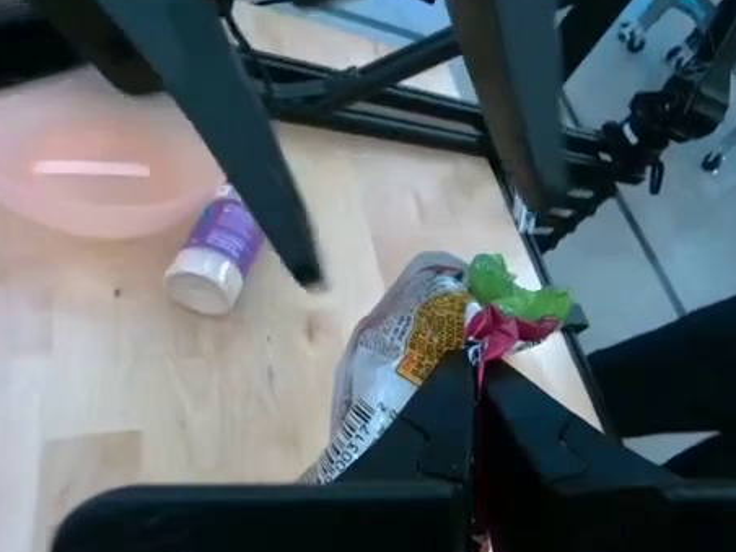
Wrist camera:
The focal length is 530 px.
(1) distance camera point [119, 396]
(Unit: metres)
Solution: Its depth is about 0.324 m.
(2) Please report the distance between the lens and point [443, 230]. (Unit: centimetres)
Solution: It's about 51.9 cm away.
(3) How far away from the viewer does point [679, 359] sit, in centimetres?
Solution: I'd say 74.3 cm.
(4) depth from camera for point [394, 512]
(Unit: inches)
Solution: About 1.4 in from the camera.
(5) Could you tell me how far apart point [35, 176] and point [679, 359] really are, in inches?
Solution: Straight line: 31.6 in.
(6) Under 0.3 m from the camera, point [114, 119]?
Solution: no
